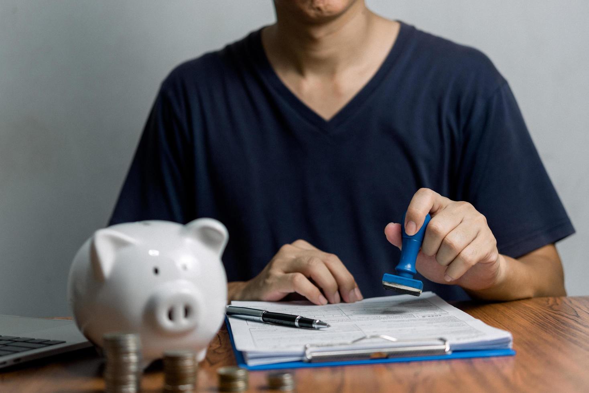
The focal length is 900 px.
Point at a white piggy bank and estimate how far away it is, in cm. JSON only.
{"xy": [152, 284], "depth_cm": 64.6}
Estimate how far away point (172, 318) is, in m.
0.653
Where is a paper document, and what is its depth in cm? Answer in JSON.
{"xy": [363, 325], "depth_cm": 78.4}
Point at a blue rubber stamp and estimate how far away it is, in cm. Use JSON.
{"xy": [407, 263], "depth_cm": 83.0}
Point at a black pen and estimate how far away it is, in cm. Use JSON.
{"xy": [274, 317], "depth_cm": 81.0}
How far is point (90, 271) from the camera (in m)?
0.662
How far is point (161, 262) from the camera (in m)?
0.652
